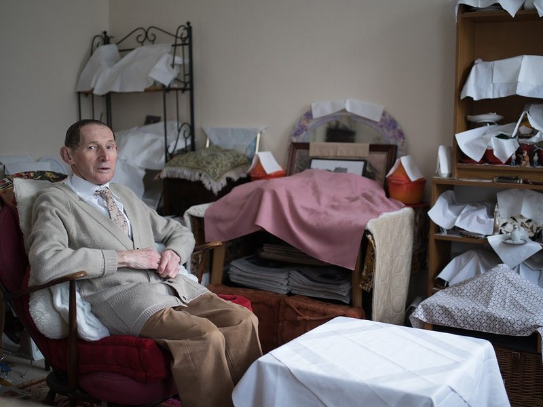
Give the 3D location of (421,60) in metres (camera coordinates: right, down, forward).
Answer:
(0.93, -0.88, 3.61)

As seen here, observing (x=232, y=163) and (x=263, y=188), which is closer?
(x=263, y=188)

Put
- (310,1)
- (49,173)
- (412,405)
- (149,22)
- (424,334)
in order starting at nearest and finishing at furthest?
1. (412,405)
2. (424,334)
3. (49,173)
4. (310,1)
5. (149,22)

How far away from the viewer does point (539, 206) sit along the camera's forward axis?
3.11m

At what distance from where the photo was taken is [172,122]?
457 centimetres

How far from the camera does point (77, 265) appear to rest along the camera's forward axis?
2209 mm

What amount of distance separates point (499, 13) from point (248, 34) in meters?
1.80

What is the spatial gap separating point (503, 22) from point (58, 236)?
8.69ft

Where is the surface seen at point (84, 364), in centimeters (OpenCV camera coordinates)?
(-71, 61, 222)

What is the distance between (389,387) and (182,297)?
3.45 feet

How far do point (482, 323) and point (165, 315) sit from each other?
4.86 feet

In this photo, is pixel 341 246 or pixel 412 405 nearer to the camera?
pixel 412 405

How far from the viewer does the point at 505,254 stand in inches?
120

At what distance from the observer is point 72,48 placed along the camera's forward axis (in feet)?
15.4

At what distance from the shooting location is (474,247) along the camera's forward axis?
140 inches

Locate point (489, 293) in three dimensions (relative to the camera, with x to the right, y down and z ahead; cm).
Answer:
(105, 43, 282)

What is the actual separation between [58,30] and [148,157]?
4.08 ft

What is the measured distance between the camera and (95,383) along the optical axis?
2197 millimetres

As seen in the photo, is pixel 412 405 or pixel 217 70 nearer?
pixel 412 405

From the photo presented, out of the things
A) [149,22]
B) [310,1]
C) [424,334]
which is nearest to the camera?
[424,334]

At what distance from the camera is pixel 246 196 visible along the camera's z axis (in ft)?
11.2

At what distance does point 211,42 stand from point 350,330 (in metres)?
2.92

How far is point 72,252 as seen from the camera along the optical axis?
7.30ft
